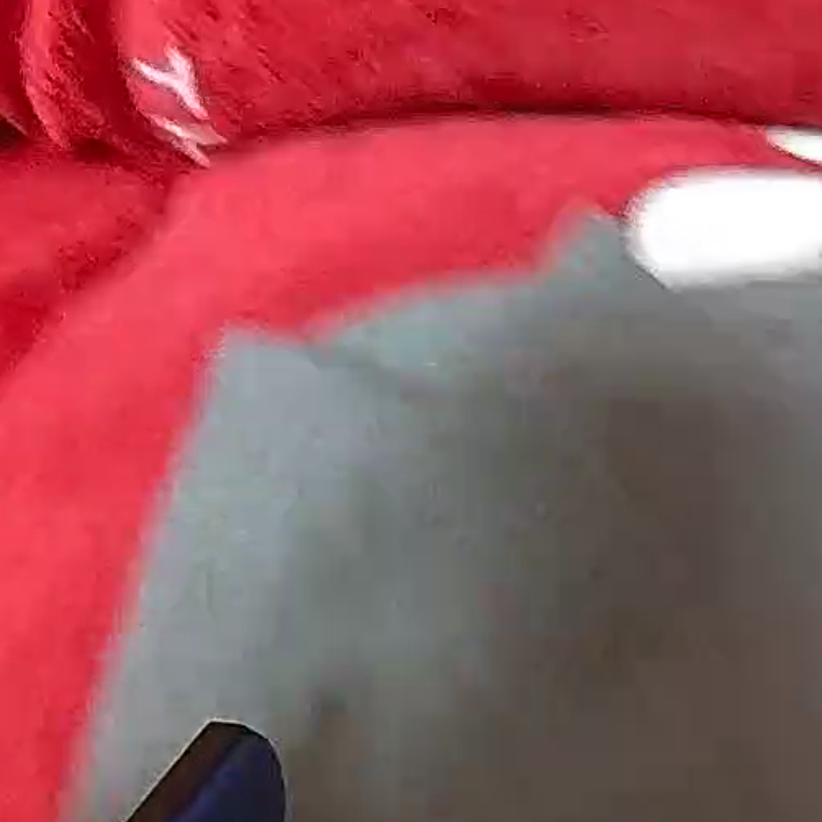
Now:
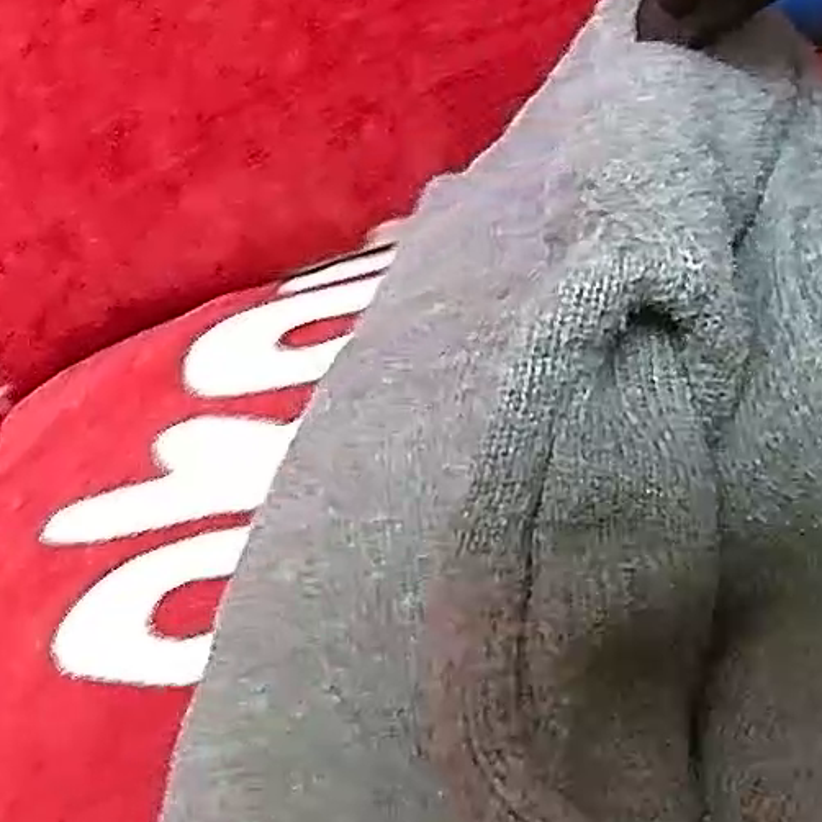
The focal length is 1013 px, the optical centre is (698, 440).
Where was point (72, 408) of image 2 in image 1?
[377, 227]
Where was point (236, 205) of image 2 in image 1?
out of view
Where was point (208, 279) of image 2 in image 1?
[682, 90]
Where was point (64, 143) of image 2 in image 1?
out of view
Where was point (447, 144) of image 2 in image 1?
out of view
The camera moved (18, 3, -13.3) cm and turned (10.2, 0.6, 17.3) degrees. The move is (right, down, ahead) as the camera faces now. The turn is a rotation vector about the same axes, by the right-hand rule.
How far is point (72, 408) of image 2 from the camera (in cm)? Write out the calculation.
Same point in image 1: (377, 227)
Lens distortion: too large to triangulate
Depth by eye ≈ 37.4 cm
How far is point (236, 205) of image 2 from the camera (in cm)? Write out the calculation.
Same point in image 1: out of view, so can't triangulate
Depth by eye ≈ 35.4 cm
